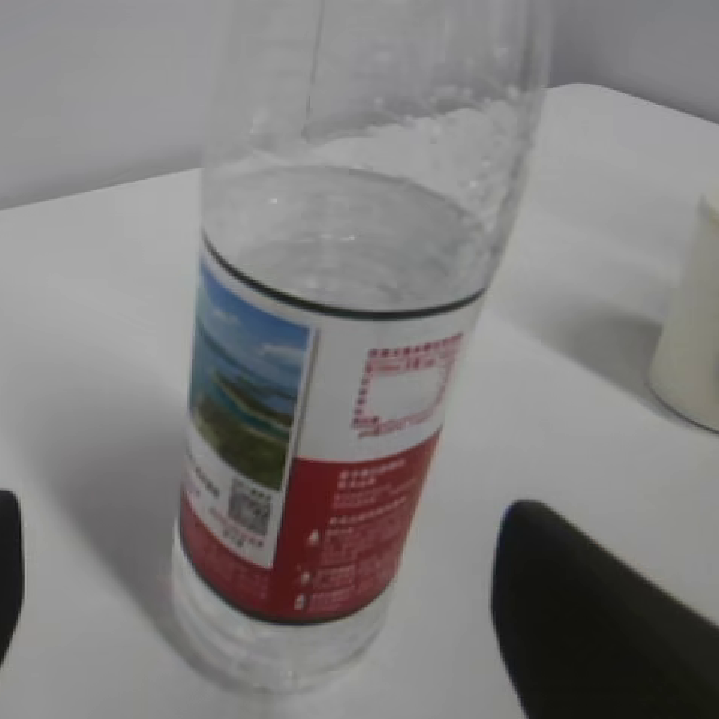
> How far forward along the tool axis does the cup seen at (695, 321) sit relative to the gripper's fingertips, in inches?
~9.3 inches
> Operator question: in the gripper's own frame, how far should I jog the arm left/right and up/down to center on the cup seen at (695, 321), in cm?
20.6 centimetres right, then 4.4 centimetres down
